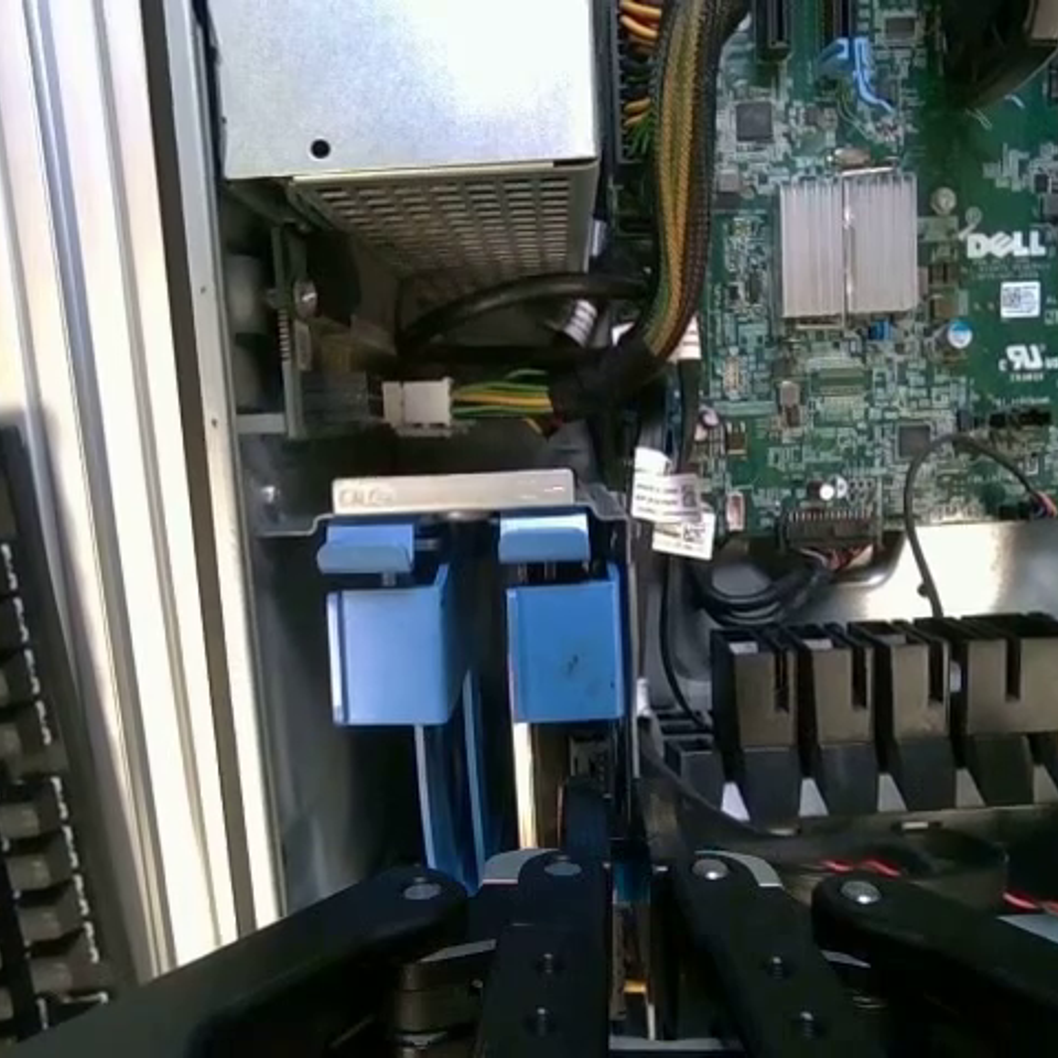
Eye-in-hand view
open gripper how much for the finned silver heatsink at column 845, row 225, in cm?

approx. 4.3 centimeters

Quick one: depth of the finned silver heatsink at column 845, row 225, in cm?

approx. 27.7 centimeters

